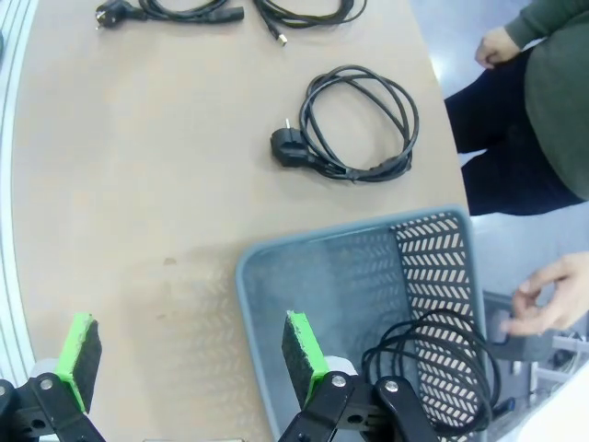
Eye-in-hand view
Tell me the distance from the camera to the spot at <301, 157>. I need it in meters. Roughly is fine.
around 0.35 metres
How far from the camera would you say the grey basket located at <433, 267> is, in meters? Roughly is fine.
around 0.35 metres
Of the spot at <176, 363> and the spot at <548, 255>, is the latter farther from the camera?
yes
